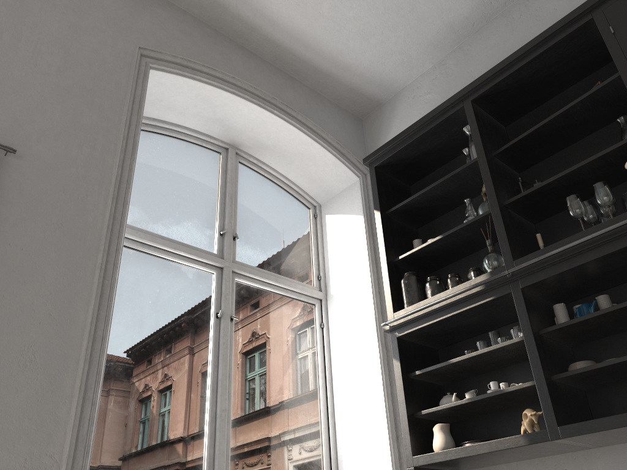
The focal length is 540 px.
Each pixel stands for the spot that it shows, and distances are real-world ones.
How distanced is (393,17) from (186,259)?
223 cm

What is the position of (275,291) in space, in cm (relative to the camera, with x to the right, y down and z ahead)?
(-27, 37, 388)

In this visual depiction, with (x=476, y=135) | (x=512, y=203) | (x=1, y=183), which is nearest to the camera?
(x=1, y=183)

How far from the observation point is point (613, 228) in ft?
7.59

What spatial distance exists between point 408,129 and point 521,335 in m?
1.55

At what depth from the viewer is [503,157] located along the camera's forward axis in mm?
3154

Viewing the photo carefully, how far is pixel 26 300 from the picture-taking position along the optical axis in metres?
2.24

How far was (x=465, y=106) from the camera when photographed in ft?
10.8

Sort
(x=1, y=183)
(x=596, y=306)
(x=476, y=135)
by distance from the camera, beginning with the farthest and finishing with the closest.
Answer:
(x=476, y=135) → (x=596, y=306) → (x=1, y=183)

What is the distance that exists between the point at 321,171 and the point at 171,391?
209 centimetres

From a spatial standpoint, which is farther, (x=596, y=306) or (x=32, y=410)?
(x=596, y=306)

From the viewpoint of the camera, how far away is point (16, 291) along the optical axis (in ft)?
7.30

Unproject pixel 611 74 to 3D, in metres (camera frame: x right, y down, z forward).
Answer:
(1.67, -0.92, 3.03)

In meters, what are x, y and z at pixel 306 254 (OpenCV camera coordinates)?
(-0.06, 0.12, 4.29)

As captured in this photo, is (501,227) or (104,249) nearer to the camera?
(104,249)

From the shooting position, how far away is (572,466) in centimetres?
259

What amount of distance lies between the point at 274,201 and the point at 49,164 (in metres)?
1.97

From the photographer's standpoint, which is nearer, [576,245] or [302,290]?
[576,245]

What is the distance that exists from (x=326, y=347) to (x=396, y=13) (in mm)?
2441

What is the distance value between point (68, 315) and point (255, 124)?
2.13 meters

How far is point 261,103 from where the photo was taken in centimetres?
385

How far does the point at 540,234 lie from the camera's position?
279 cm

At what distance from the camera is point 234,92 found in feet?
12.2
